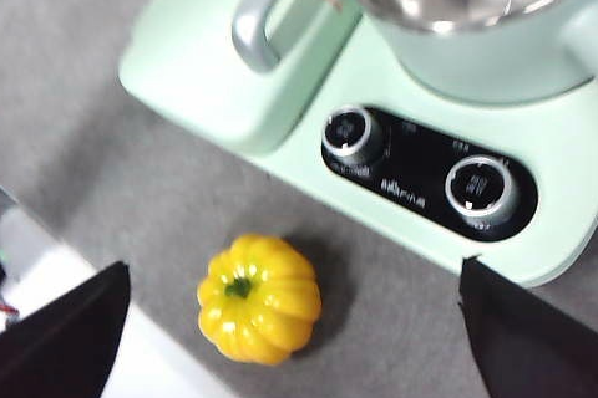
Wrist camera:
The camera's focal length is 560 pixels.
Query: Forward distance along the gripper's pointing direction, fingertips to the pumpkin (inches)? Roughly is fine. Format: JSON
Result: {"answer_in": 7}
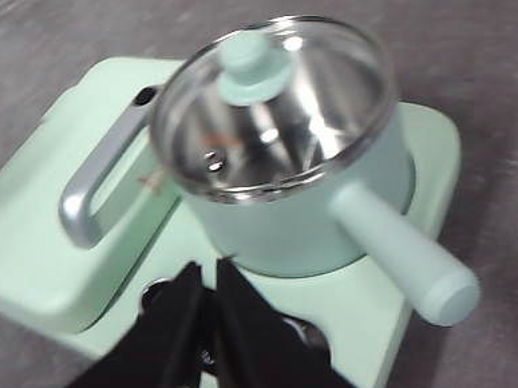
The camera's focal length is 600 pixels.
Query: Forward distance along the gripper's pointing direction, fingertips to the lid at (275, 103) (inches)? Roughly is fine. Format: JSON
Result: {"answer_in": 9}
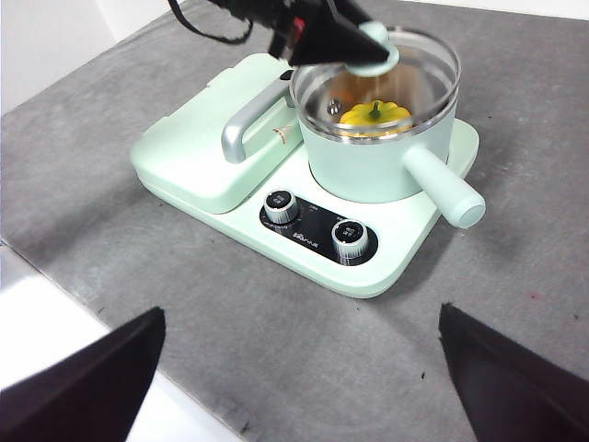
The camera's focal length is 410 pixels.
Query: Forward distance along the gripper's pointing direction, fingertips to the steamer at (377, 157) (inches)? Roughly is fine. Format: JSON
Result: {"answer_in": 11}
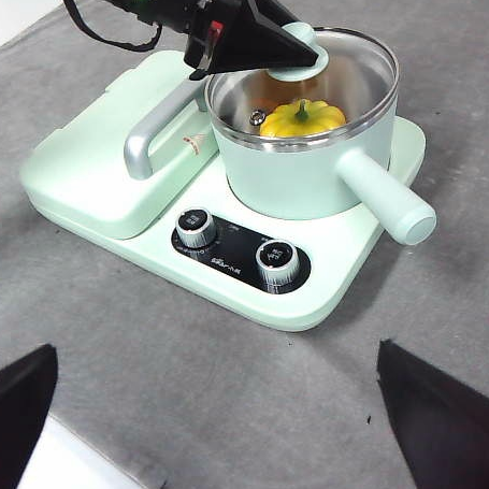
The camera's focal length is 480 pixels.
Query: Forward distance along the gripper's pointing direction, fingertips to the pumpkin at (302, 118) (inches)? Roughly is fine. Format: JSON
Result: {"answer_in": 13}
